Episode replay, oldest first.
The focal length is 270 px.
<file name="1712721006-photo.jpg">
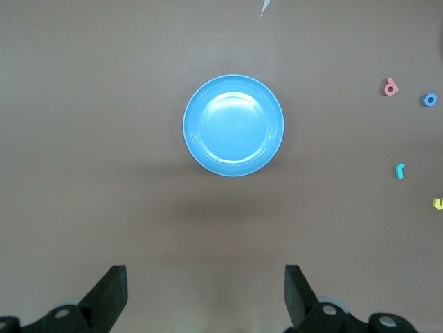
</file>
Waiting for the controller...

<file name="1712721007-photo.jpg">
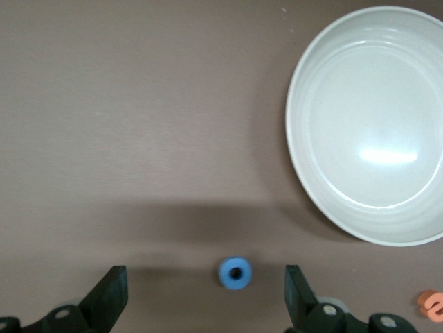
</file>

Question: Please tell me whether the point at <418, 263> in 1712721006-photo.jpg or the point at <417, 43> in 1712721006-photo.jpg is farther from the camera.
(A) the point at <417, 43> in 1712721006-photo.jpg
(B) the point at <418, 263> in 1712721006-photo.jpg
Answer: (B) the point at <418, 263> in 1712721006-photo.jpg

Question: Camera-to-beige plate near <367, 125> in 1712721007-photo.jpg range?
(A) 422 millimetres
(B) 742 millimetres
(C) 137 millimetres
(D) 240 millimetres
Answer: (D) 240 millimetres

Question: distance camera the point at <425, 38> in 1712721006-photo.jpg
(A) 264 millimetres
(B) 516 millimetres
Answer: (B) 516 millimetres

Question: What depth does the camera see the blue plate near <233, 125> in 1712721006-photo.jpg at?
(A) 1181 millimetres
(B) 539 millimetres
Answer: (B) 539 millimetres

